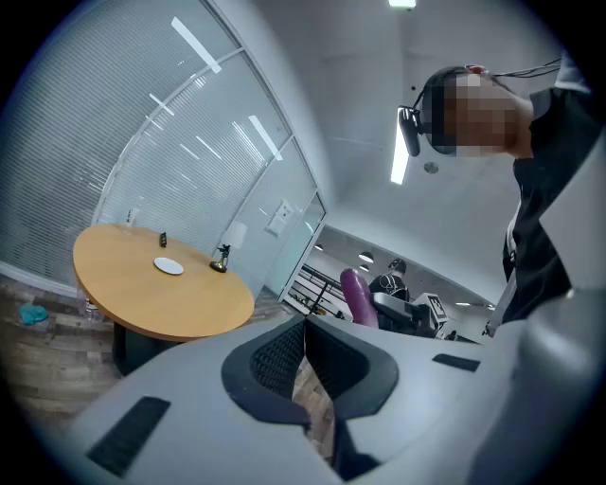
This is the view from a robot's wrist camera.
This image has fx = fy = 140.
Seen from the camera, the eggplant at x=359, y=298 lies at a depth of 0.23m.
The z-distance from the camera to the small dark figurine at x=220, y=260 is 0.96m.
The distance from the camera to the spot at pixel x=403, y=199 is 2.38m.
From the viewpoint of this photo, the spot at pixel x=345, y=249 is 4.32m away.
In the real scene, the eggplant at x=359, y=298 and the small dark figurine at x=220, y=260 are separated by 1.02m, point to point.
